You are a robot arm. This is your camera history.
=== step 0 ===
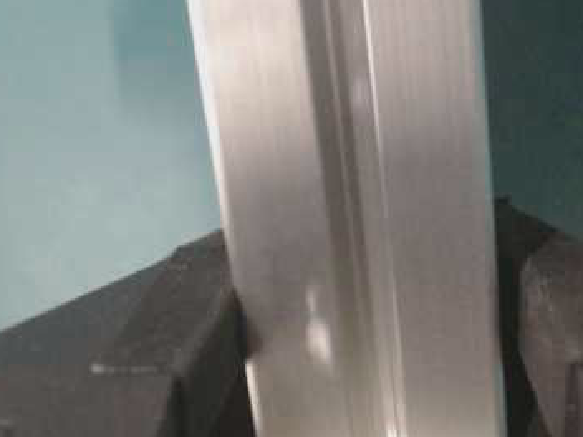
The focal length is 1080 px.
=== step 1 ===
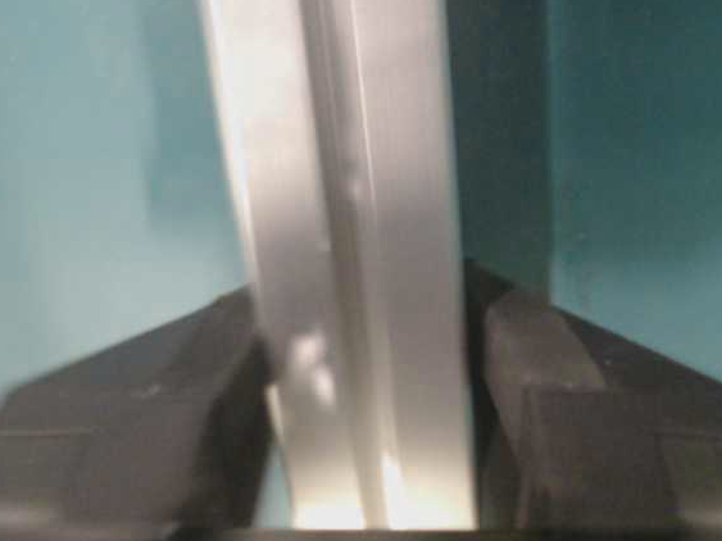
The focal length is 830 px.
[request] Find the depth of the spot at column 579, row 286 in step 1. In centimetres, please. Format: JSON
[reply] {"estimate_cm": 17.1}
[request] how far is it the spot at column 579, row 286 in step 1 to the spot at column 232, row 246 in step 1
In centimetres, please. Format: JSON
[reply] {"estimate_cm": 7.2}
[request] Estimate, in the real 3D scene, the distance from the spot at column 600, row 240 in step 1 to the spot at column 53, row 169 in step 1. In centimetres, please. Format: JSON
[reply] {"estimate_cm": 11.1}
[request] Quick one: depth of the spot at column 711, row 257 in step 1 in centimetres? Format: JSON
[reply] {"estimate_cm": 16.8}
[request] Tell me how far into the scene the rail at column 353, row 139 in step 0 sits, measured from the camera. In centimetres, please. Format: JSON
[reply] {"estimate_cm": 11.7}
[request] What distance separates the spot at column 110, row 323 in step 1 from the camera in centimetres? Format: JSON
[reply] {"estimate_cm": 18.0}
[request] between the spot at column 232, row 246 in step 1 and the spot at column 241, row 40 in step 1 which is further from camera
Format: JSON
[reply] {"estimate": "spot at column 232, row 246 in step 1"}
